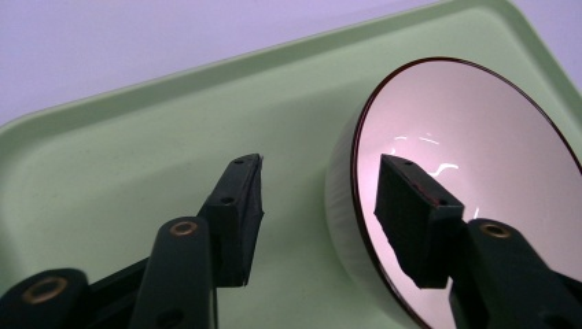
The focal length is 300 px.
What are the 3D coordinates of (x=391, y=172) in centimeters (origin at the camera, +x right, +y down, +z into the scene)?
(3.2, 0.3, 9.2)

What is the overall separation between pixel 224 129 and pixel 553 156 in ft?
0.514

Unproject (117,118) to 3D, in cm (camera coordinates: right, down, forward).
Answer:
(-8.3, -2.2, 14.2)

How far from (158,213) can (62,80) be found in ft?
0.262

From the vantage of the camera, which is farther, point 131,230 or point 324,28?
point 324,28

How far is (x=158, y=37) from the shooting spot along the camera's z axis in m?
0.163

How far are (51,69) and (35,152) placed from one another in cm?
4.3

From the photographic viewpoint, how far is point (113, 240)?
12.7 cm

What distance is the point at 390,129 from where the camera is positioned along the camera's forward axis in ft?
0.505

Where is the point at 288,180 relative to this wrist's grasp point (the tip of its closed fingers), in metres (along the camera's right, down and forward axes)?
(-0.011, 0.002, 0.046)

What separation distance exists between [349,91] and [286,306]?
0.130 meters

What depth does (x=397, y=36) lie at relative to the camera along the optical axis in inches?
8.53

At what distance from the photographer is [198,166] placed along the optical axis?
0.147 meters

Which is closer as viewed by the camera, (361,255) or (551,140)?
(361,255)

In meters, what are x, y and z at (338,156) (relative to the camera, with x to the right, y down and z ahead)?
(0.019, -0.003, 0.115)

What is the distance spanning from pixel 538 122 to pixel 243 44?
0.517 feet

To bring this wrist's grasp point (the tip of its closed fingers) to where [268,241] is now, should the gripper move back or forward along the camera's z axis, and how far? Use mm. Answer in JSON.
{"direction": "forward", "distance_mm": 34}

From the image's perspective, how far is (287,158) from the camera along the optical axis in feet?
0.533

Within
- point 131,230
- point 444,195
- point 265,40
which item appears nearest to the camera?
point 444,195

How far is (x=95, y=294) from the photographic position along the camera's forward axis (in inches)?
2.45

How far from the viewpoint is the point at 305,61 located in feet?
0.609

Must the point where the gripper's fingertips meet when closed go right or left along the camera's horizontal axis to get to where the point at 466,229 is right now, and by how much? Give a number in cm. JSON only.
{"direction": "right", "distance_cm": 3.1}

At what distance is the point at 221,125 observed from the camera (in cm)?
15.7

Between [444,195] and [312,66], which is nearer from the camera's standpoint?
[444,195]

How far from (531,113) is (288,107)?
118 mm

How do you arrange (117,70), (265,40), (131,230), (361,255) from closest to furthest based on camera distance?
1. (361,255)
2. (131,230)
3. (117,70)
4. (265,40)

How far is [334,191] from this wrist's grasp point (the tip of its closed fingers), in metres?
0.007
